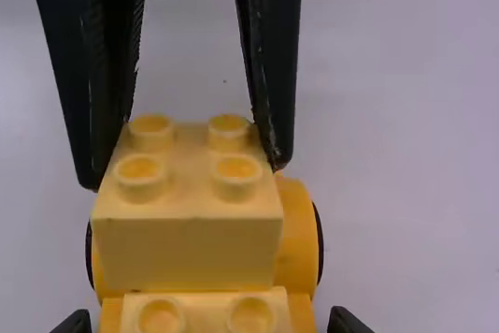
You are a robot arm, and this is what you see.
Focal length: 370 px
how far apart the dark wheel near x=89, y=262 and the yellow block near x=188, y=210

~42 millimeters

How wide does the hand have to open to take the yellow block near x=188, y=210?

~33 millimeters

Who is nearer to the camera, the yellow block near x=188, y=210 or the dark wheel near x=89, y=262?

The yellow block

